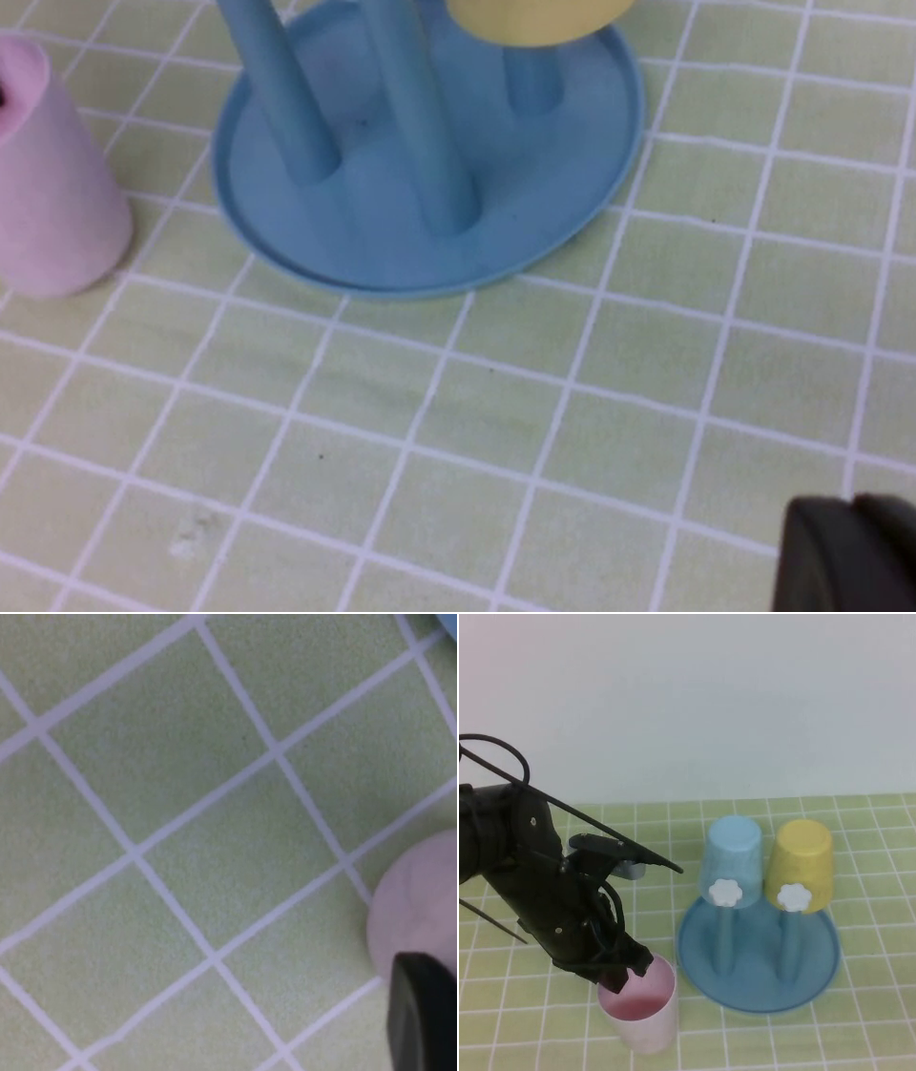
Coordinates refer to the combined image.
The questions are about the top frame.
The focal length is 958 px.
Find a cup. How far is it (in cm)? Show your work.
Location: (35, 198)
Endpoints: (48, 61), (48, 297)
Span in pixels = 297 - 61 = 236 px
Physical span ≈ 10.4 cm
Depth = focal length * physical span / span in pixels = 958 * 10.4 / 236 = 42.2 cm
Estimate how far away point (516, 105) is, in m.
0.44
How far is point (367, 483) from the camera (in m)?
0.36
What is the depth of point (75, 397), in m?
0.41
